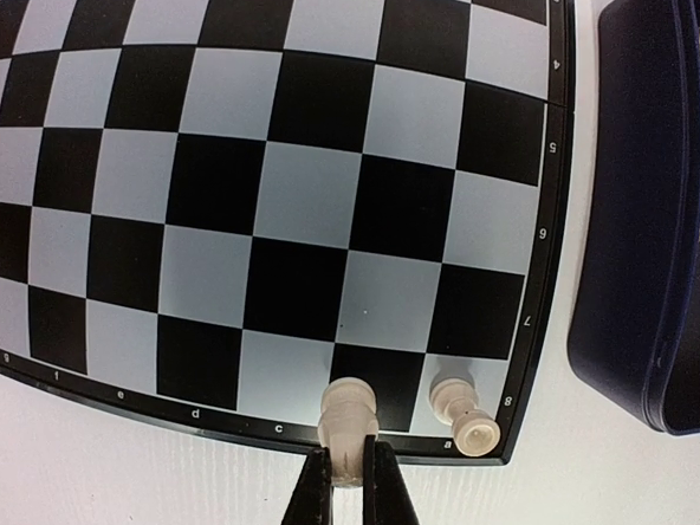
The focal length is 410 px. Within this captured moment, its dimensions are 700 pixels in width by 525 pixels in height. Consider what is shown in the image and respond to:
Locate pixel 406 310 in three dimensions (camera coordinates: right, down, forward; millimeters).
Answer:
(19, 16, 135)

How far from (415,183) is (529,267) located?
0.05m

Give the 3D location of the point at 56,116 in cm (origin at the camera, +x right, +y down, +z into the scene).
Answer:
(-11.4, -5.6, 12.3)

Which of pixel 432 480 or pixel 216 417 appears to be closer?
pixel 216 417

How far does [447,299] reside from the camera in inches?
5.31

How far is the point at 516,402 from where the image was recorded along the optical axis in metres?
0.14

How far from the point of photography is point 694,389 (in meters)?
0.14

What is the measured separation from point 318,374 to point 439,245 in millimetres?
60

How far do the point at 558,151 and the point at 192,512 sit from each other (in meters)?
0.22

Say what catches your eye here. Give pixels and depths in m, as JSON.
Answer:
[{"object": "board", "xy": [277, 199], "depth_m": 0.129}]

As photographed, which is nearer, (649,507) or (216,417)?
(216,417)

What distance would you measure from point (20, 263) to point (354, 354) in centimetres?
13.9

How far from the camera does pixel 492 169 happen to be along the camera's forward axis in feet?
0.43

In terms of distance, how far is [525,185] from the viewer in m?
0.13

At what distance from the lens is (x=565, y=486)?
163 mm

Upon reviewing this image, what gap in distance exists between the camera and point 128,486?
15.6 centimetres

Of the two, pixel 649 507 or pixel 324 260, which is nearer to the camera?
pixel 324 260

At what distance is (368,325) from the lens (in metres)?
0.14
